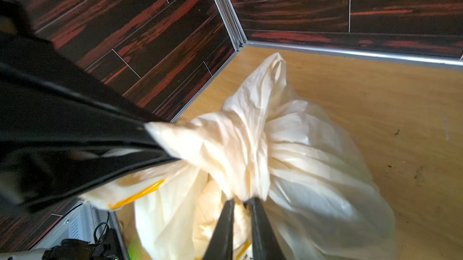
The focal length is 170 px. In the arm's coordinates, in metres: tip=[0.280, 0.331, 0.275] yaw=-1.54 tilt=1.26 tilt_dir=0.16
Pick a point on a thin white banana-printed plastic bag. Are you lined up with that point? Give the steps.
Thin white banana-printed plastic bag: pixel (301, 146)
Spot straight below the gripper: (246, 209)
Offset right in the image ≈ 0.036 m
Offset up in the image ≈ 0.036 m
Image right, in the arm's axes = (cos(yaw), sin(yaw)) = (cos(-1.54), sin(-1.54)) = (0.031, -1.000)
Image up, in the arm's axes = (-sin(yaw), cos(yaw)) = (1.000, 0.031)
Move = offset right · image right + offset up · image up = 0.036 · (0.031, -1.000) + 0.036 · (1.000, 0.031) = (0.037, -0.035) m
Target = tip + move = (0.280, 0.331) + (0.037, -0.035) = (0.317, 0.296) m
Length of the move = √(0.037² + (-0.035)²) = 0.051 m
Lined up (within 0.02 m)? 0.051 ≥ 0.02, so no
